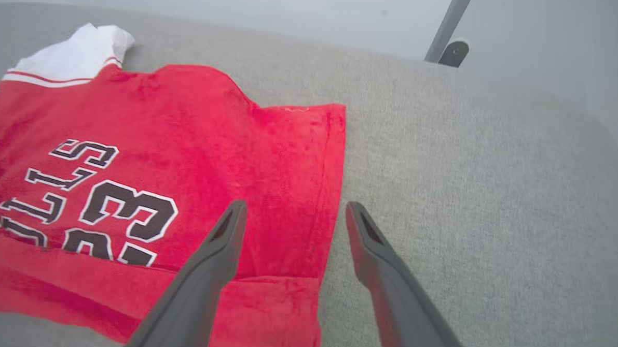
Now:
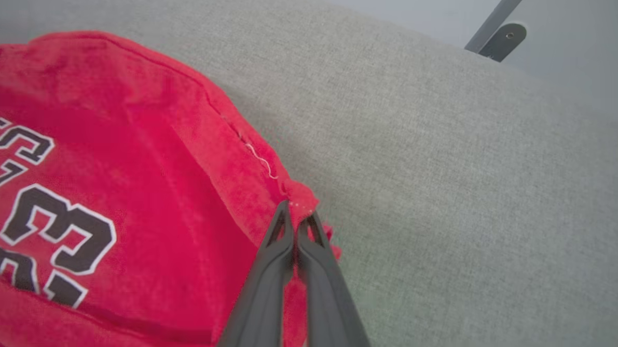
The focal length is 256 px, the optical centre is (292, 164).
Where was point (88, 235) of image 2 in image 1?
[155, 211]
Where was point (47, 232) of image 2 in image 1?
[119, 214]
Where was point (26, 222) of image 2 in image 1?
[99, 209]
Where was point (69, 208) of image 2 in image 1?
[135, 194]
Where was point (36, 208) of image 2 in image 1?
[107, 198]
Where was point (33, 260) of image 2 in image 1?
[108, 237]
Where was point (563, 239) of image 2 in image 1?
[520, 173]
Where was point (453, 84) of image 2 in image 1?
[413, 80]
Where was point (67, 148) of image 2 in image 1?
[130, 152]
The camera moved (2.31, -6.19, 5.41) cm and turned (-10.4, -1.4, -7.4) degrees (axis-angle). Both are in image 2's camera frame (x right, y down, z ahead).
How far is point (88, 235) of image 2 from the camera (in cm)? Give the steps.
In image 1: (155, 211)
Lens distortion: small
Corrected for the turn = (155, 211) rotated by (10.4, 1.4, 7.4) degrees = (162, 147)
Disparity in y = 147 − 235 = -88 px
Pixels from centre = 147 − 164 = -17 px
Depth = (focal length × move down − pixels from centre × move ahead) / disparity = (256 × (-6.19) − (-17) × 5.41) / (-88) = (-1584.64 − (-91.97)) / (-88) = -1492.67 / (-88) = 17.0 cm
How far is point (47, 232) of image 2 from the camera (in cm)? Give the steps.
In image 1: (119, 214)
Lens distortion: too large to triangulate
Depth ≈ 16.3 cm
